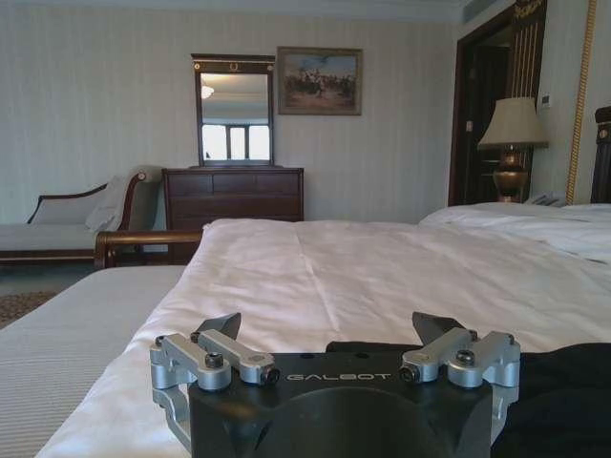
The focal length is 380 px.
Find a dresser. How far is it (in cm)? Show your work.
Location: (231, 197)
Endpoints: (165, 200), (302, 194)
Apparent size = √((302 - 165)² + (200 - 194)²) = 137 px
Actual size ≈ 112.4 cm
Distance = focal length × actual size / apparent size = 380 × 112.4 / 137 = 311.8 cm
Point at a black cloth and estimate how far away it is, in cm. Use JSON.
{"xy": [564, 382], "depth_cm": 38.7}
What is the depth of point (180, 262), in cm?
310.9
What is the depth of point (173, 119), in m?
3.414
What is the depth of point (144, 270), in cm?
154.9
